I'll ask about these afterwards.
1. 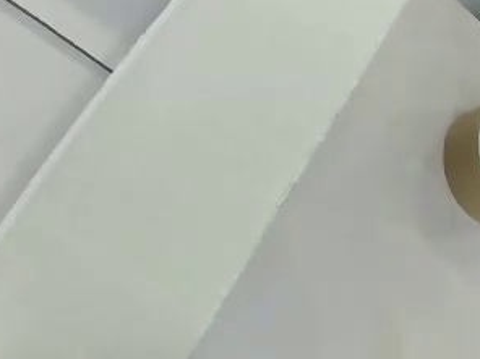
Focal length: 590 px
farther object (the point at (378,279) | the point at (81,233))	the point at (378,279)
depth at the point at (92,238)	10.8 inches
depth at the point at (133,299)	10.0 inches
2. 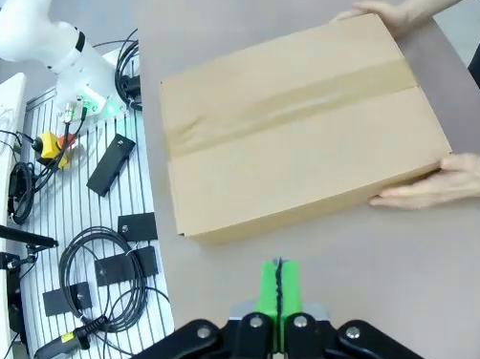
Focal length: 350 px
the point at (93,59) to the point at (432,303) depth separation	14.0 inches
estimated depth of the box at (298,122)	16.7 inches
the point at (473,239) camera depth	16.1 inches
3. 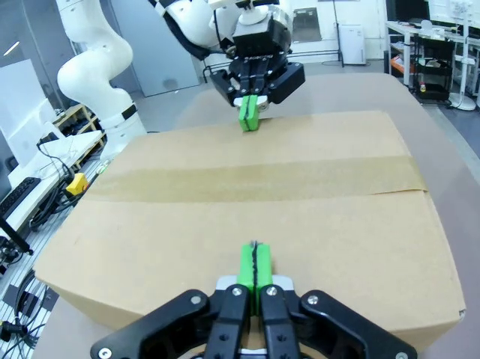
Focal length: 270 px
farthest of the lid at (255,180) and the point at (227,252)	the lid at (255,180)
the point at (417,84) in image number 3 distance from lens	84.2 inches
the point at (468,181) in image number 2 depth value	14.1 inches
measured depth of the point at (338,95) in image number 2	16.6 inches
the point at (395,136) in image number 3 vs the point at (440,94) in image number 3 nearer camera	the point at (395,136) in image number 3
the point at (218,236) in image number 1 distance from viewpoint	10.2 inches
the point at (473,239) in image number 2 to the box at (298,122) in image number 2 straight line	12.1 inches
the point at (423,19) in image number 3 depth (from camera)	104.3 inches
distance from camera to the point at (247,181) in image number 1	10.6 inches
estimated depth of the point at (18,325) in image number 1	10.2 inches
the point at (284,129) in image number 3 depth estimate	11.4 inches
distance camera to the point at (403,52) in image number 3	85.0 inches
